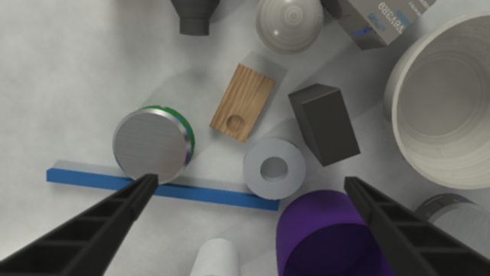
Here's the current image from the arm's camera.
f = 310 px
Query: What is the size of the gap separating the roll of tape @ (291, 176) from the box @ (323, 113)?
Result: 1.0 cm
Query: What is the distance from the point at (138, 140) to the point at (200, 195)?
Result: 9.8 cm
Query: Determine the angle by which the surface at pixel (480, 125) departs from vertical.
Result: 50°
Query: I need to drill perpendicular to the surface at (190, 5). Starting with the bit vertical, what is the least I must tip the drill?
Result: 30°
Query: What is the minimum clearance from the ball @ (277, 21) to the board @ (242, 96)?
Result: 2.8 cm
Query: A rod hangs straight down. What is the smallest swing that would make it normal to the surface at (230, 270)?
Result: 87°
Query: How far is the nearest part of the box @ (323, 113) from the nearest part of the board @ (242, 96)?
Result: 1.9 cm
